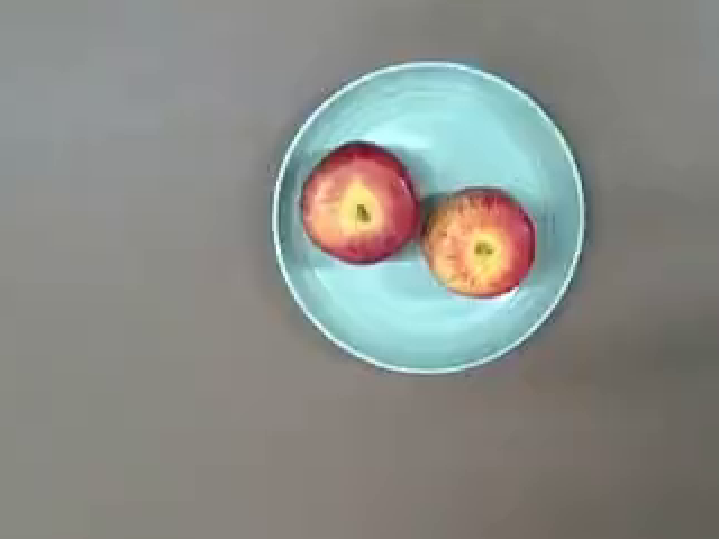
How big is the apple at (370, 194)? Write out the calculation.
True span ≈ 6.9 cm
Edge pixels: (319, 247), (401, 164)
Span in pixels = √((401 - 319)² + (247 - 164)²) = 117 px
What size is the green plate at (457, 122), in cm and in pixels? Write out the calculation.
True span ≈ 20.1 cm
Edge pixels: (272, 217), (583, 217)
Span in pixels = 583 - 272 = 311 px
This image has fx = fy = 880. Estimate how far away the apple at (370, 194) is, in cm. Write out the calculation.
Distance = focal length × true span / span in pixels = 880 × 6.9 / 117 = 51.9 cm
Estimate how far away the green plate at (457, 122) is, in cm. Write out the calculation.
Distance = focal length × true span / span in pixels = 880 × 20.1 / 311 = 56.9 cm
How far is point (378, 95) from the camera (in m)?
0.558
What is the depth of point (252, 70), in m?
0.570
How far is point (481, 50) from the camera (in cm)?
56.3
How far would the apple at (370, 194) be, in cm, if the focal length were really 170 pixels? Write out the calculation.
Distance = focal length × true span / span in pixels = 170 × 6.9 / 117 = 10.0 cm
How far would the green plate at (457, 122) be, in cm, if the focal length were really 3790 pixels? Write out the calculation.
Distance = focal length × true span / span in pixels = 3790 × 20.1 / 311 = 244.9 cm
